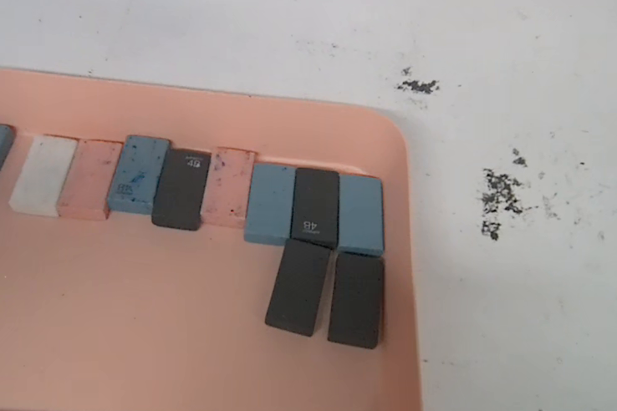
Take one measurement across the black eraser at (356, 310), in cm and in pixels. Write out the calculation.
Physical span ≈ 4.6 cm
Edge pixels: (352, 345), (363, 254)
Span in the image = √((363 - 352)² + (345 - 254)²) = 92 px
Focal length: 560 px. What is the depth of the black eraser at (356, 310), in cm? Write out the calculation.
Depth = focal length × physical span / span in the image = 560 × 4.6 / 92 = 28.0 cm
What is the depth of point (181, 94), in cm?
30.6
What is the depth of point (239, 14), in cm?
39.5
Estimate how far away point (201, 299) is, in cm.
29.1
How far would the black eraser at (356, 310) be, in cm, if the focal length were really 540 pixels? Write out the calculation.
Depth = focal length × physical span / span in the image = 540 × 4.6 / 92 = 27.0 cm
